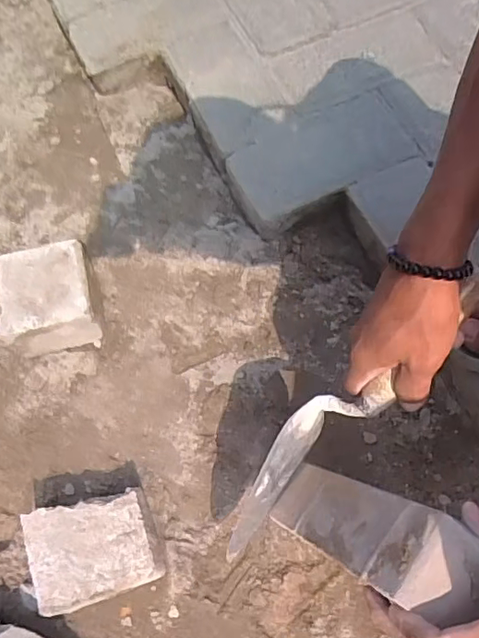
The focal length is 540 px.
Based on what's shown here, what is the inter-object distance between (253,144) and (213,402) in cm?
31.2

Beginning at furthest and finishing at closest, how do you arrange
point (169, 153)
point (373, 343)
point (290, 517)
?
point (169, 153), point (290, 517), point (373, 343)

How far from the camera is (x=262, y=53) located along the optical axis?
727mm

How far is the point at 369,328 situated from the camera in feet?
1.30

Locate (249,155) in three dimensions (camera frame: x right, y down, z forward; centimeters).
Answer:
(1.3, -18.8, 65.9)

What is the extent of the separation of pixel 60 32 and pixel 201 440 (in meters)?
0.64

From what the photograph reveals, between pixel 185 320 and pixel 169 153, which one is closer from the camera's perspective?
pixel 185 320

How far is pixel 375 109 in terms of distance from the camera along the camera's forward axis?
68.1 centimetres

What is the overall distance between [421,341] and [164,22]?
602mm

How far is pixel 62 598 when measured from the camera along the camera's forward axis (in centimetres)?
44.6

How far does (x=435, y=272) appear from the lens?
361 mm

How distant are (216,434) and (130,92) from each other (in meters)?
0.48

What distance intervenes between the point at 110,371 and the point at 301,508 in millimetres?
280

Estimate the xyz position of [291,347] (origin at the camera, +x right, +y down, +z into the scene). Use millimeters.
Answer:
(59, 35, 612)

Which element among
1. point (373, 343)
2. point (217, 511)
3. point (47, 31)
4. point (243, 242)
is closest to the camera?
point (373, 343)

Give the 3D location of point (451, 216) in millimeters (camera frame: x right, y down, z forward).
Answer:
(139, -65, 359)

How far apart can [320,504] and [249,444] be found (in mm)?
153

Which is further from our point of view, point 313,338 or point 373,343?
point 313,338

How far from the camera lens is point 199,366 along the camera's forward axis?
0.61 m

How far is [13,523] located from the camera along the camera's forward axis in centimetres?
54.3

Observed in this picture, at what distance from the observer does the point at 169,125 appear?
762 mm

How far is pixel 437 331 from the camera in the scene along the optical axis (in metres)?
0.37

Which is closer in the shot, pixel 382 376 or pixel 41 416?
pixel 382 376
